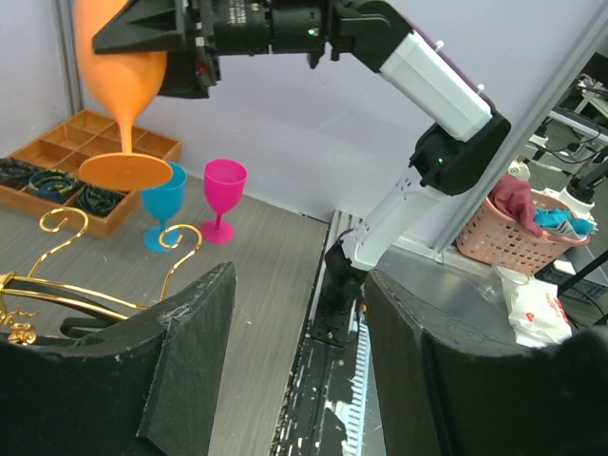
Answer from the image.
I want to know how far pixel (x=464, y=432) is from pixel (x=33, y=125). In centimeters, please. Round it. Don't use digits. One hundred seven centimetres
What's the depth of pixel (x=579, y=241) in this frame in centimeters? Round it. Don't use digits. Ninety centimetres
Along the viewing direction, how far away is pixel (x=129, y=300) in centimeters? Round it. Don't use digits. Sixty-five centimetres
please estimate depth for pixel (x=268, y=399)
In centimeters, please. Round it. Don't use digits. Fifty-nine centimetres
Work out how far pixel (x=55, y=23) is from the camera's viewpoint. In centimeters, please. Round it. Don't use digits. Eighty-one centimetres
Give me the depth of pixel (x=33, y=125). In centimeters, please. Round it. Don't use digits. Eighty-five centimetres
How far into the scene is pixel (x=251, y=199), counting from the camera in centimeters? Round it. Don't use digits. Ninety-four centimetres
